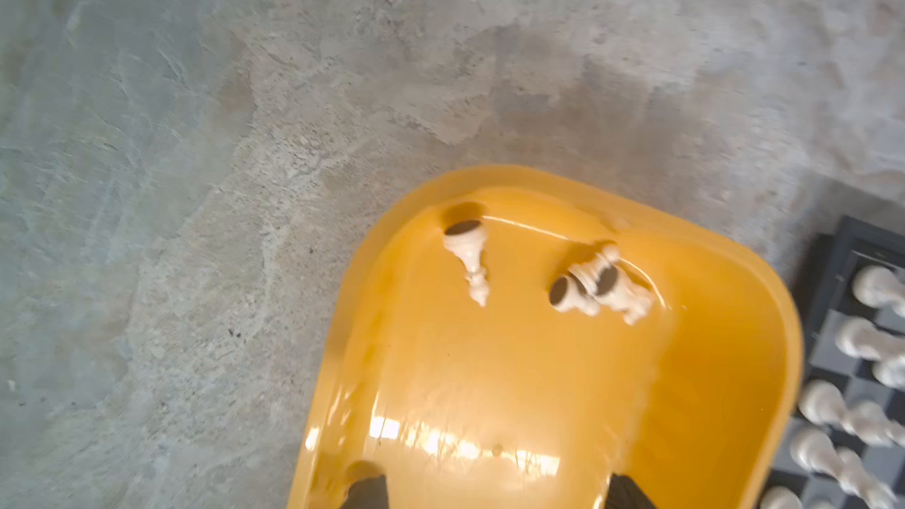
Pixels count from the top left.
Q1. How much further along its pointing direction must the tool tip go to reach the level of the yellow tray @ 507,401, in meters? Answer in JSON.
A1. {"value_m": 0.090}

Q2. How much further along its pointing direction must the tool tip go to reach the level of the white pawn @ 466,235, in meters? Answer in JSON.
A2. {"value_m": 0.094}

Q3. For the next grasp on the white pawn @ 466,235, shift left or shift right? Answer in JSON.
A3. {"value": "left"}

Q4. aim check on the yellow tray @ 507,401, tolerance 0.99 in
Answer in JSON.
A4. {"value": false}

